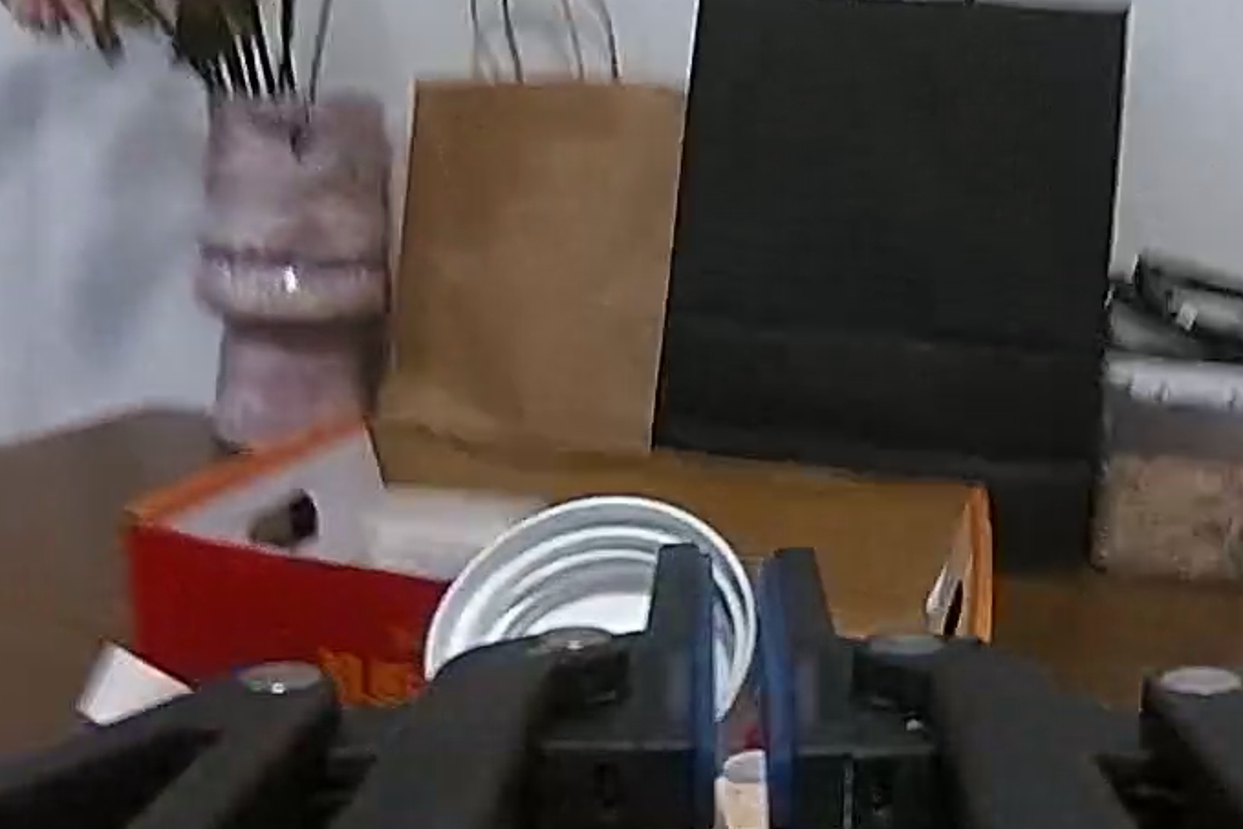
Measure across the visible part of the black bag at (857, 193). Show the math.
True size: about 25.3 cm
Endpoints: (680, 177), (1112, 218)
Apparent size = sqrt((1112 - 680)^2 + (218 - 177)^2) = 434 px
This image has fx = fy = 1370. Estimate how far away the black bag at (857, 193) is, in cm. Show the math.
Depth = focal length * true size / apparent size = 1370 * 25.3 / 434 = 79.9 cm
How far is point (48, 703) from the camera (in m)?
0.47
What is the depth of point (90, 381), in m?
1.06
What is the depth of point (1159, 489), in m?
0.76
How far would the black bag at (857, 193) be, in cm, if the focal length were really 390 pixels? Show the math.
Depth = focal length * true size / apparent size = 390 * 25.3 / 434 = 22.7 cm
